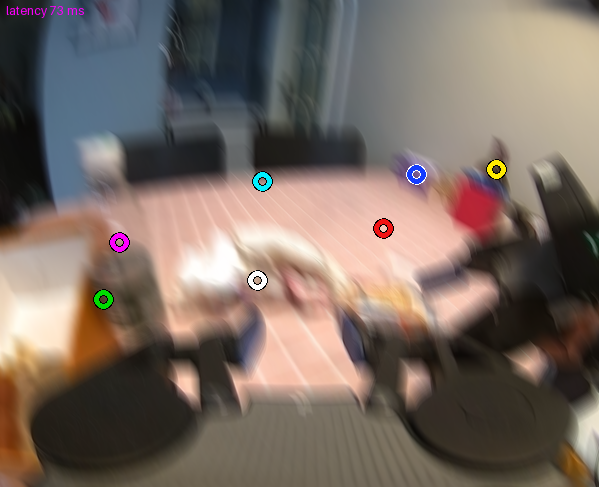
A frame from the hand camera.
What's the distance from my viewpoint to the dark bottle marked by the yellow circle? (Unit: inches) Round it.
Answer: 25
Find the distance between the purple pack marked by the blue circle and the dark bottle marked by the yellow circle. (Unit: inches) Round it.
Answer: 11
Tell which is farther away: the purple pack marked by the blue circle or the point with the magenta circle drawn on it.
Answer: purple pack marked by the blue circle
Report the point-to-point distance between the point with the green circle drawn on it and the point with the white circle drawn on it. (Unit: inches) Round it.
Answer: 7
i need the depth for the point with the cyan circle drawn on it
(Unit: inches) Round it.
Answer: 30
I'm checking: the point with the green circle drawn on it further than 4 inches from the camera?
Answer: Yes
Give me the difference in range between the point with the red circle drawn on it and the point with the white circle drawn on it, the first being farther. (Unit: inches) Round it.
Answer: 11
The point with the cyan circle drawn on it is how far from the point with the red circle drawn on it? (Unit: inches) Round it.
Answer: 14
